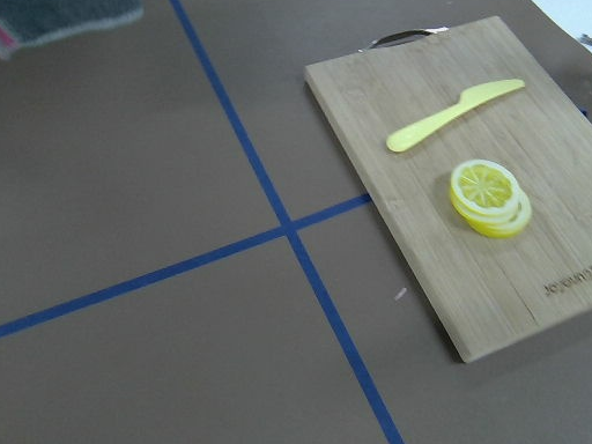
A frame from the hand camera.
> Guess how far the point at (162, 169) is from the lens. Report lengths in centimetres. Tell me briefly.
Along the camera's viewing axis, the point at (162, 169) is 50.0 cm out.
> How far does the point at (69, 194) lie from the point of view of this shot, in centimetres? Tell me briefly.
The z-distance from the camera to the point at (69, 194) is 48.4 cm.
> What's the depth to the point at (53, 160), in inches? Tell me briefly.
The camera is separated from the point at (53, 160) by 19.8 in.
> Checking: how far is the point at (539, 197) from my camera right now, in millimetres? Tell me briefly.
The camera sees the point at (539, 197) at a depth of 472 mm.
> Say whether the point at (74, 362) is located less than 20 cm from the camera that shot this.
no
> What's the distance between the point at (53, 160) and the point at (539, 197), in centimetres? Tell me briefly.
From the point at (53, 160) to the point at (539, 197) it is 44.4 cm.
